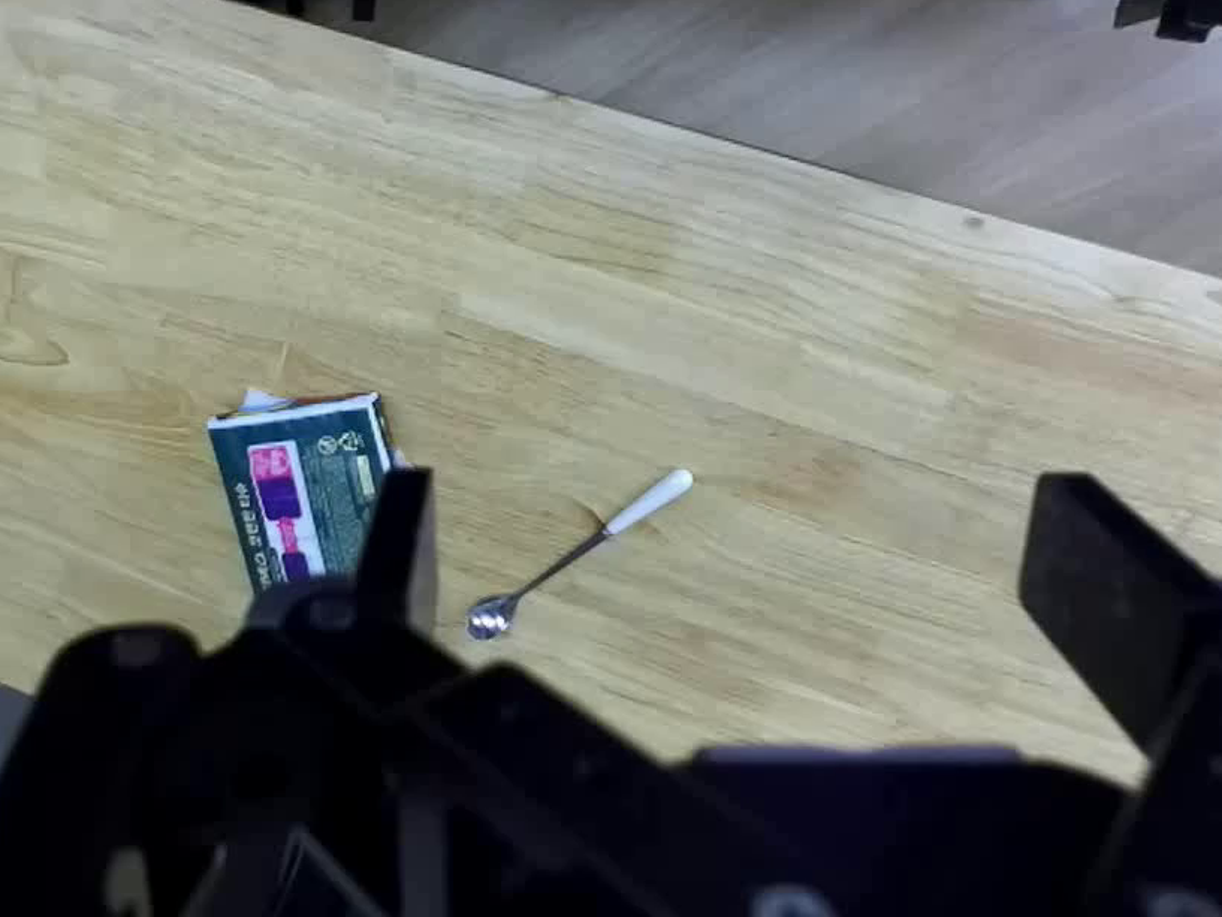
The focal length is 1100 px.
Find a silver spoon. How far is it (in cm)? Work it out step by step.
Pixel: (581, 552)
Edge pixels: (467, 633), (693, 482)
Size in pixels = sqrt((693 - 467)^2 + (633 - 482)^2) = 272 px
Real size ≈ 17.4 cm
Depth = focal length * real size / size in pixels = 1100 * 17.4 / 272 = 70.4 cm
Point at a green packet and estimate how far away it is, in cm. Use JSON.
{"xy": [307, 491], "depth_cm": 67.2}
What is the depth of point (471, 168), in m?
0.628
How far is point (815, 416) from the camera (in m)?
0.614
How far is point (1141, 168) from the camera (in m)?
1.219
